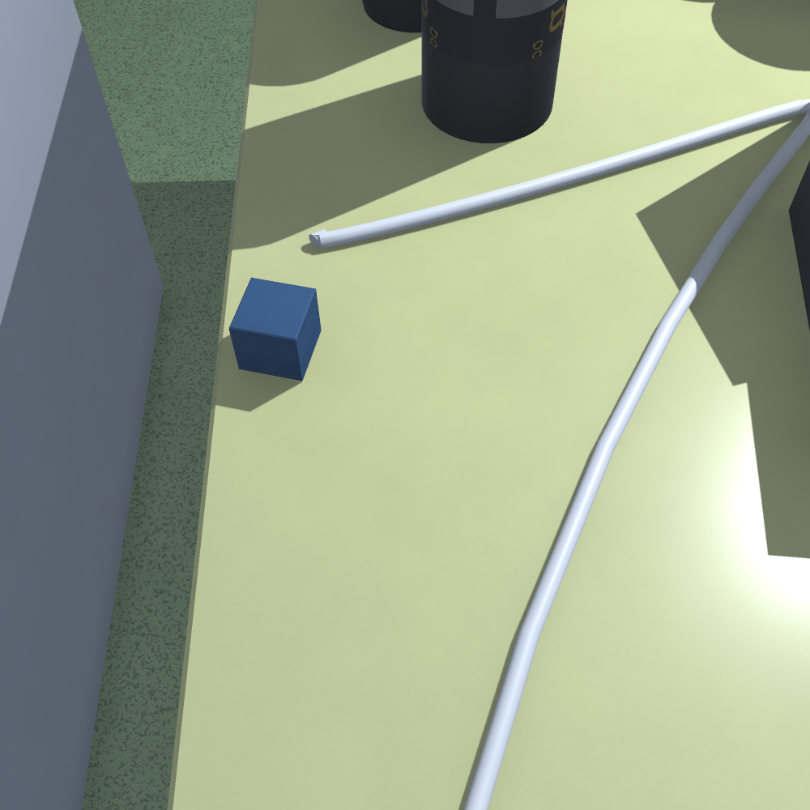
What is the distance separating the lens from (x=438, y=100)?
424 millimetres

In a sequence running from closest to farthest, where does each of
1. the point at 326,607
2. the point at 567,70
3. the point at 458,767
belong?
the point at 458,767 < the point at 326,607 < the point at 567,70

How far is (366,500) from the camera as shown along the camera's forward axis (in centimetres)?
32.9

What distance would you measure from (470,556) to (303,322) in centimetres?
10.0

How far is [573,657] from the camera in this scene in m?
0.297

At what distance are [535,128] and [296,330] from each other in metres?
0.165

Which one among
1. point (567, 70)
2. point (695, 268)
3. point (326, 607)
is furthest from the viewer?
point (567, 70)

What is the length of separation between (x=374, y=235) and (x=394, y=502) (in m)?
0.122

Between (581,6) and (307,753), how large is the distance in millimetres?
381

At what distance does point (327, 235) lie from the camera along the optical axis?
15.39 inches

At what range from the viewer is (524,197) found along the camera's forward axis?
40.8 cm

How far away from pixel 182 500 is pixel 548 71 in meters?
0.877

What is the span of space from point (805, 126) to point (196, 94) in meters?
1.367

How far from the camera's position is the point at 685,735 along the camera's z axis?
0.283m

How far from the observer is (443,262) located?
1.280ft

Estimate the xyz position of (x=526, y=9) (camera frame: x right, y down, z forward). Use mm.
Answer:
(47, -153, 379)

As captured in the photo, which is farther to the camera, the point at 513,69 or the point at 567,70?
the point at 567,70

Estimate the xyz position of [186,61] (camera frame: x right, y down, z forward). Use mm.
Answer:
(-374, -589, 1678)

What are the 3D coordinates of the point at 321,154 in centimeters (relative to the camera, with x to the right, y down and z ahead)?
(-3.7, -10.9, 42.8)

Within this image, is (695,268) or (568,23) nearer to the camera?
(695,268)

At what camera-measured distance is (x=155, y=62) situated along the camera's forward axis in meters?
1.676

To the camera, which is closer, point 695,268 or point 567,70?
point 695,268

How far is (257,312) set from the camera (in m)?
0.344
